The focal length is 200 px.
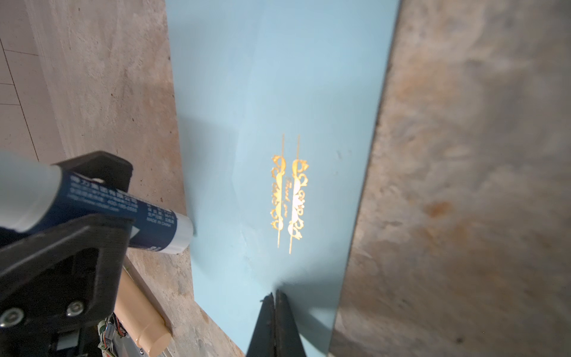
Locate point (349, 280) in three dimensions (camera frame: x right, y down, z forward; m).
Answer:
(0.027, 0.030, 0.072)

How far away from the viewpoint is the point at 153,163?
159 mm

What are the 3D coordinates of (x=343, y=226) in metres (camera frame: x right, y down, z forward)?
(0.023, 0.011, 0.069)

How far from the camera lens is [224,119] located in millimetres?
91

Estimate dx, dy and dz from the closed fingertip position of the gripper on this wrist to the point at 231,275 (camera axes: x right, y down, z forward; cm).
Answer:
(-2.5, -0.4, 2.5)

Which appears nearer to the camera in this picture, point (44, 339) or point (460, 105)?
point (460, 105)

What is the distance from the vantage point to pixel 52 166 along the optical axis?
0.08 m

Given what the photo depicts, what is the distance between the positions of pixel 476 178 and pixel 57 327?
0.577 feet

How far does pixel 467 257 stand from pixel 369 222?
0.077 ft

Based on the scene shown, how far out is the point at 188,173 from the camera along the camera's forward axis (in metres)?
0.13

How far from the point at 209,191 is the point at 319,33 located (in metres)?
0.09

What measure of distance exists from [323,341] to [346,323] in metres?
0.02

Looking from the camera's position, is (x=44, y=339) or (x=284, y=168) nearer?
(x=284, y=168)

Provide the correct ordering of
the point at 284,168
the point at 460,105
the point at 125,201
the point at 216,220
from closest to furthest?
the point at 460,105 → the point at 284,168 → the point at 125,201 → the point at 216,220

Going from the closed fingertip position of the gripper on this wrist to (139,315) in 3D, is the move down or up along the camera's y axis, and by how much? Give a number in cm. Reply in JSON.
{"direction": "down", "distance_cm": 8.4}

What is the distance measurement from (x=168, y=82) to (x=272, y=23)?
80 millimetres

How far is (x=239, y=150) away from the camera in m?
0.09

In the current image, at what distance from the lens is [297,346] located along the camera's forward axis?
64 mm

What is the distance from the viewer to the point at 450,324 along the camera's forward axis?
0.06 metres

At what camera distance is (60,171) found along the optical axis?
0.08m

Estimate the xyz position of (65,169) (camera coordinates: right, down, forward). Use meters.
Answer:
(-0.091, -0.010, 0.086)

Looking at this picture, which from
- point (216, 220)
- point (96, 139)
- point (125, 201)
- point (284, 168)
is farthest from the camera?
point (96, 139)

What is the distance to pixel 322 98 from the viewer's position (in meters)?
0.06

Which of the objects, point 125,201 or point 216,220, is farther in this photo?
point 216,220

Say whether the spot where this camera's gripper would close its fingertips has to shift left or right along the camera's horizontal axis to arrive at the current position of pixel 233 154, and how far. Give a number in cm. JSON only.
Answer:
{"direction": "left", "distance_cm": 1.8}

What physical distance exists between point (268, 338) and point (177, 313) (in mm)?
179

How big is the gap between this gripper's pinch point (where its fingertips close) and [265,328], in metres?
0.02
